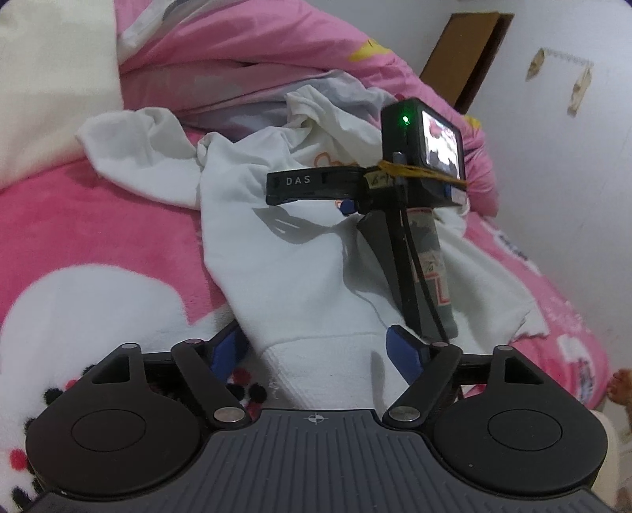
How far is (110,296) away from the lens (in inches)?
4.86

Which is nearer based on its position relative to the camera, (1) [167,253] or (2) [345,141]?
(1) [167,253]

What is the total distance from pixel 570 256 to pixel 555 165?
531 mm

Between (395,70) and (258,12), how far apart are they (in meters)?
0.291

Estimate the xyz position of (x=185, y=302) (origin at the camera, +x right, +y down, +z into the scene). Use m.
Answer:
(-0.071, 0.023, 0.146)

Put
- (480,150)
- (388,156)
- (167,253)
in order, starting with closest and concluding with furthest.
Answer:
(167,253) → (388,156) → (480,150)

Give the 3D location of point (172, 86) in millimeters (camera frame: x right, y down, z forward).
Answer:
(-206, -244, 327)

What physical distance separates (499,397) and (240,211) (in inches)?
8.27

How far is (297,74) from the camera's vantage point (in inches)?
15.87

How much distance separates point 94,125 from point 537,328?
0.519 metres

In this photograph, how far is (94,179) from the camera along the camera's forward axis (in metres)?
0.189

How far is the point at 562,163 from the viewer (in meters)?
1.145

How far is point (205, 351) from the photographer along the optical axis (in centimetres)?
9.9

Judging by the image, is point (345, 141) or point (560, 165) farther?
point (560, 165)

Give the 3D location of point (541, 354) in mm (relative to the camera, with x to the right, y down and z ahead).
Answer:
(262, 113, 259)

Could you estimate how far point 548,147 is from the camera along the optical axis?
1.228m

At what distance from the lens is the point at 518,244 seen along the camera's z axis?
137.7cm

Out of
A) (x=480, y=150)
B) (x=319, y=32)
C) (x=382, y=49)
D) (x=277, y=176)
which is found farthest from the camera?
(x=480, y=150)

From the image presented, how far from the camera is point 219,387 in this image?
7.1 centimetres

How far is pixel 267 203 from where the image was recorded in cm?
25.0

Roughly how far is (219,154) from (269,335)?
0.220 metres

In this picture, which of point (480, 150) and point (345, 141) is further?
point (480, 150)

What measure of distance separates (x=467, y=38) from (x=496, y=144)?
4.044ft
